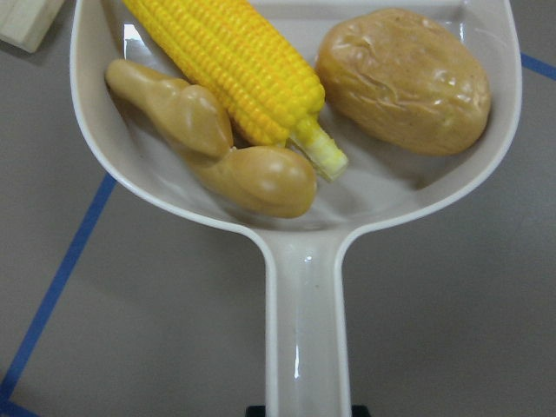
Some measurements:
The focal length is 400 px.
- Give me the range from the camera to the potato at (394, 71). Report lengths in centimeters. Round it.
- About 20 centimeters.
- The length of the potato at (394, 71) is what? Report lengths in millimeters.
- About 92 millimeters.
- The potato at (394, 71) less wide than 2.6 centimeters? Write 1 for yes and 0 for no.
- 0
